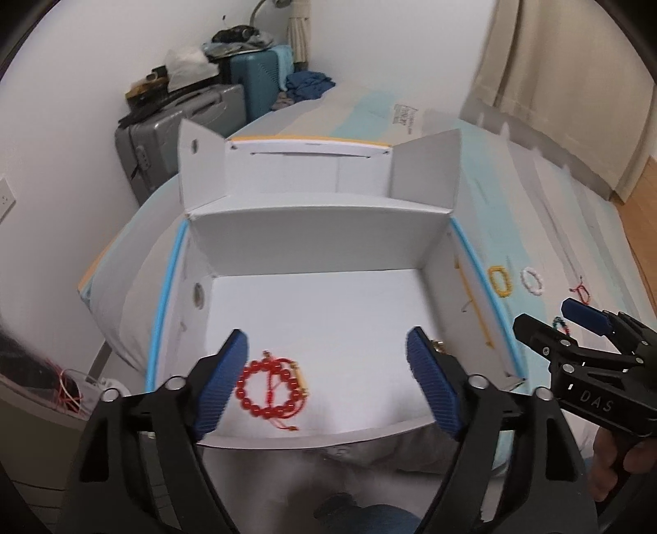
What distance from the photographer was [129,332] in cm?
29.7

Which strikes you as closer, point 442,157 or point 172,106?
point 442,157

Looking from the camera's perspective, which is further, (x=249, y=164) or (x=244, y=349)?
(x=249, y=164)

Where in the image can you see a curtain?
[554,82]

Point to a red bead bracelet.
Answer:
(269, 388)

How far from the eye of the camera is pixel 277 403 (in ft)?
0.837

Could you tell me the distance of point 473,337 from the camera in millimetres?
260

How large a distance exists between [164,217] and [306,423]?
0.452 meters

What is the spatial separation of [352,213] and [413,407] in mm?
247

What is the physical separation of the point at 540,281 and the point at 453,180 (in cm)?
33.8

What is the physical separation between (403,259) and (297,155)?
0.285 metres

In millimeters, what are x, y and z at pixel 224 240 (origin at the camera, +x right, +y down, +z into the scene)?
(-126, -36, 294)

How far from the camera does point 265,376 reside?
0.272 meters

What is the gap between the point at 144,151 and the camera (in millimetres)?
518

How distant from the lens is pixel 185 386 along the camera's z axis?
68 millimetres

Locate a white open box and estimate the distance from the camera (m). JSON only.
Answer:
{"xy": [320, 238], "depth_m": 0.315}

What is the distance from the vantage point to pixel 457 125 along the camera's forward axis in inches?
35.82

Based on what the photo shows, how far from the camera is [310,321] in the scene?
32.4 centimetres

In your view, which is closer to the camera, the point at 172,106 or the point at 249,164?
the point at 249,164

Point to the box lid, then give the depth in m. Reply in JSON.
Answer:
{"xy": [312, 173], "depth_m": 0.475}

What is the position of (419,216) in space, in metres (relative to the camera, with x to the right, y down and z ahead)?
(0.118, -0.069, 0.302)
